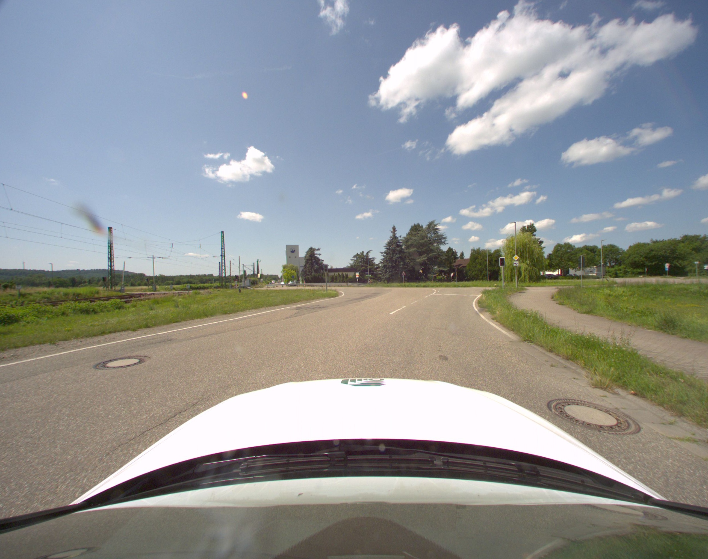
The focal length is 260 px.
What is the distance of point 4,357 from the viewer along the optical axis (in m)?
5.28

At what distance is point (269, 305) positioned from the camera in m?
15.3

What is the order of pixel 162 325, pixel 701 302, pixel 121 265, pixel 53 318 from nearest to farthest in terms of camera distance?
pixel 162 325 → pixel 53 318 → pixel 701 302 → pixel 121 265

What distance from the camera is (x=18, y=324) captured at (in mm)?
10957

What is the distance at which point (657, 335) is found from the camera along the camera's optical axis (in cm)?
677

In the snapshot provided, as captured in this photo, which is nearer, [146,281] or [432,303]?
[432,303]

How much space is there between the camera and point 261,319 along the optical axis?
9.82 meters

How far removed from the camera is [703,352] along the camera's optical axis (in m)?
5.18

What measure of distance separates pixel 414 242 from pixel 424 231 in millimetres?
5769

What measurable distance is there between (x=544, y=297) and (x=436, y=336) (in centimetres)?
1555

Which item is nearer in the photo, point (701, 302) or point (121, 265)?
point (701, 302)

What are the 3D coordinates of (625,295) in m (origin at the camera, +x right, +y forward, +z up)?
(21.05, 20.92, -1.34)

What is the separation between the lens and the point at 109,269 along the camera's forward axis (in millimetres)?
44485

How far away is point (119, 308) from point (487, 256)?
7024 centimetres

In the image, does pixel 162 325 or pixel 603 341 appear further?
pixel 162 325

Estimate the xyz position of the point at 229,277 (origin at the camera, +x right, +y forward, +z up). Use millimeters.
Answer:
(-24268, 49603, 81)

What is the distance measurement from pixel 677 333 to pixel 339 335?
880 cm

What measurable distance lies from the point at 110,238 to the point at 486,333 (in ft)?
195

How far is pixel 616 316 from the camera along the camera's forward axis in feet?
31.6

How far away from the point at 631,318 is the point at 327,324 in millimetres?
10359

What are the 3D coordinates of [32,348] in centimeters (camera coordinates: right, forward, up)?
(-750, 610, -161)

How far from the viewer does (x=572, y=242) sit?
7090cm

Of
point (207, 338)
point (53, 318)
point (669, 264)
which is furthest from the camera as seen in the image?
point (669, 264)
